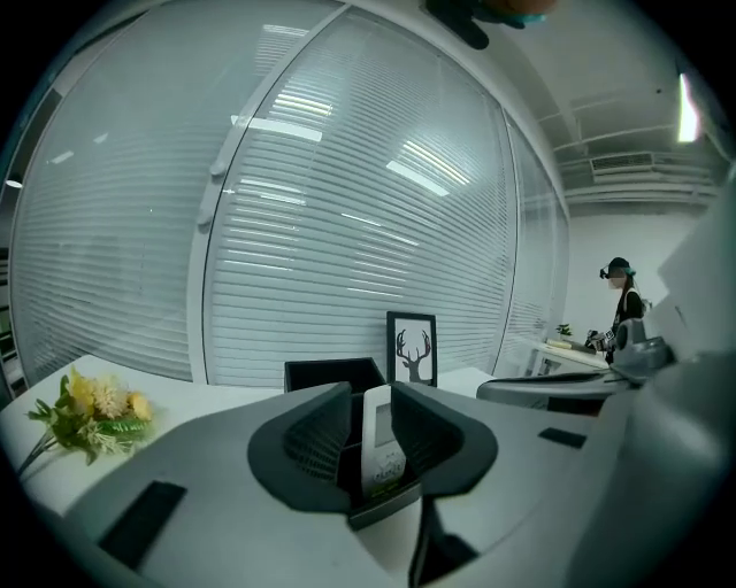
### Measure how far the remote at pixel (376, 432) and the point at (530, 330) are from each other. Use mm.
approx. 1392 mm

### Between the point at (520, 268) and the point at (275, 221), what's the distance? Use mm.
approx. 1069 mm

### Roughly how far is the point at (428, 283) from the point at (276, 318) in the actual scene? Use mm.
approx. 406 mm

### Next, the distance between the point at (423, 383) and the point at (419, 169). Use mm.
approx. 601 mm

